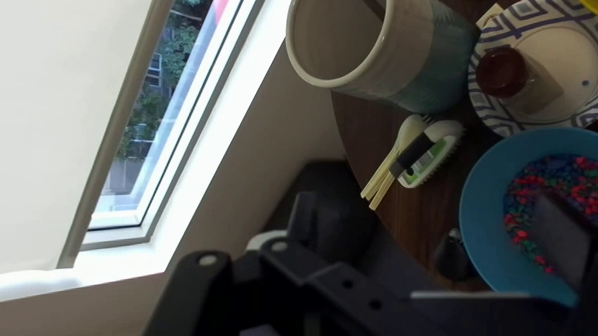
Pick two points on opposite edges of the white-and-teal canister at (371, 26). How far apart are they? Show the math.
Physical span ≈ 20.2 cm
Edges: (290, 4), (471, 53)
Span in pixels = √((471 − 290)² + (53 − 4)²) = 188 px
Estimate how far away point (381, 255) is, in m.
1.397
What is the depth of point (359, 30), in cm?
47.1
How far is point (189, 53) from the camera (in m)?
1.220
